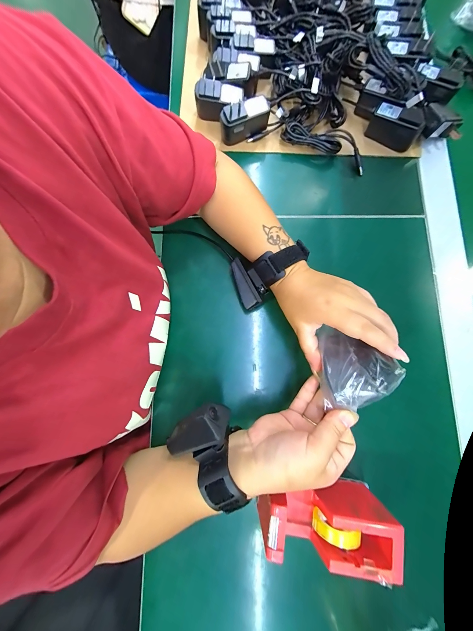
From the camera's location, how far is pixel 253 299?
0.986ft

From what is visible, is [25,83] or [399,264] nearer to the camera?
[25,83]

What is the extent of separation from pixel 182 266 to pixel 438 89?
0.467 m

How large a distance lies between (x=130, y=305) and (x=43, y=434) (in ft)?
0.409

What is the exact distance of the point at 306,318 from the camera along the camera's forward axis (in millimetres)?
239

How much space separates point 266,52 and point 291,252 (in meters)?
0.349

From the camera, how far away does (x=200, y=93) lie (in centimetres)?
33.2

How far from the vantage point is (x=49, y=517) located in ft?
0.527

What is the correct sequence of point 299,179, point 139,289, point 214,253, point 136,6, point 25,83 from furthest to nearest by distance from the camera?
point 136,6
point 299,179
point 214,253
point 139,289
point 25,83

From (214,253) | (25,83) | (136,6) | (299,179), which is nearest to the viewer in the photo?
(25,83)

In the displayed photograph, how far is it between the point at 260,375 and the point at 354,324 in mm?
155

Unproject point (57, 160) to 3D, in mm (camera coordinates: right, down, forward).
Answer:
(-121, -105, 157)

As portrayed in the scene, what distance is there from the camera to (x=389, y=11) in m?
0.367

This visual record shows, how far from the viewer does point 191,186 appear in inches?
10.18

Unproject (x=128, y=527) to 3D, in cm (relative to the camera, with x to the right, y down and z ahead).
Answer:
(-10.6, 20.9, 22.8)

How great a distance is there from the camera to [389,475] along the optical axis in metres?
0.314

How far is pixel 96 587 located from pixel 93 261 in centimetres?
65.2

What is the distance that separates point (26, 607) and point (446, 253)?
0.907m

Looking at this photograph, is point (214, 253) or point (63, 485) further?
point (214, 253)

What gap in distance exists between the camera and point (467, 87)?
413 mm

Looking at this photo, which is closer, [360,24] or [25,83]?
[25,83]

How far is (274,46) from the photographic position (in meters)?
0.359

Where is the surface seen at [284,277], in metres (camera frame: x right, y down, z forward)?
(0.054, -0.043, 0.262)
